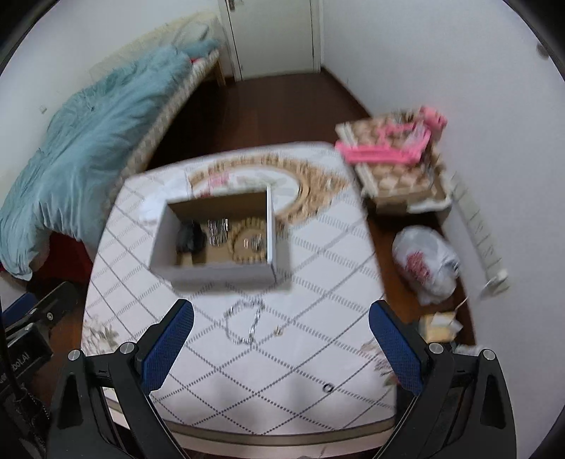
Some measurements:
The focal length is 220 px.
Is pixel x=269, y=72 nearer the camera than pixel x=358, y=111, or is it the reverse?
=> pixel x=358, y=111
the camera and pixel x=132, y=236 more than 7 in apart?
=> yes
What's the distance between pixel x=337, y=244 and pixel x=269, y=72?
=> approx. 90.7 in
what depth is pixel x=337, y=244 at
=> approx. 12.9 in
